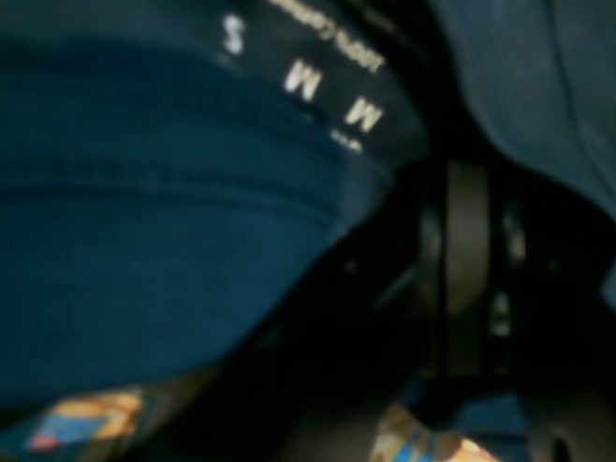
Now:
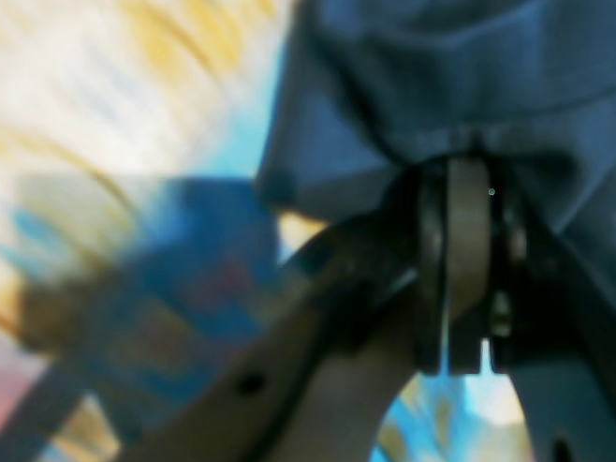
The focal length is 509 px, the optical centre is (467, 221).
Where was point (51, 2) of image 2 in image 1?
out of view
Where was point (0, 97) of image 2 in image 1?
out of view
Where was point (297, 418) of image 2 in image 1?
on the gripper
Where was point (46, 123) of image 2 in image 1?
out of view
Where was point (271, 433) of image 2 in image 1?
on the gripper
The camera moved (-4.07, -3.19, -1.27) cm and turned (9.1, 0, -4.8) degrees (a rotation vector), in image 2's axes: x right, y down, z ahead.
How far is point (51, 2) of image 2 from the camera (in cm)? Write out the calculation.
Match in image 1: out of view, so can't triangulate
Depth by eye ≈ 7.5 cm
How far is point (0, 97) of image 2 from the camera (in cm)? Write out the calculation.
Match in image 1: out of view, so can't triangulate
Depth by eye ≈ 7.5 cm
